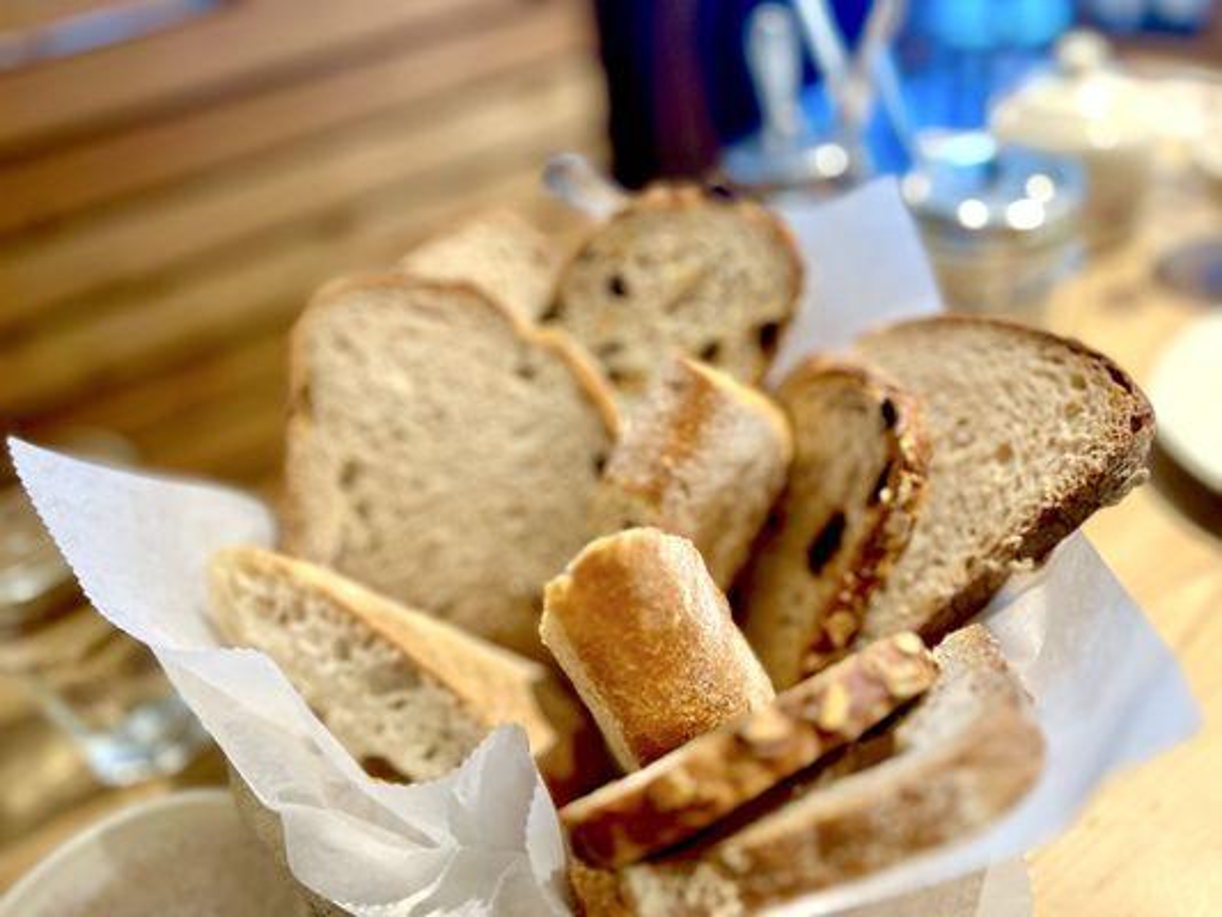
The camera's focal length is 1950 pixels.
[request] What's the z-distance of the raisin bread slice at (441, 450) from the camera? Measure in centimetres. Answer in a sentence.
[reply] Its depth is about 58.0 cm.
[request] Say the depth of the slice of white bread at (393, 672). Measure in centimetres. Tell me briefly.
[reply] Approximately 49.3 cm.
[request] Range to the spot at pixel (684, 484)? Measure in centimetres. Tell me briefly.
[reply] Approximately 51.0 cm.
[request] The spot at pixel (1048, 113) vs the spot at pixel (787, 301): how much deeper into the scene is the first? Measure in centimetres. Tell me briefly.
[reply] by 20.4 cm
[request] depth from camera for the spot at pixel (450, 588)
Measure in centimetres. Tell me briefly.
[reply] 57.2 cm.
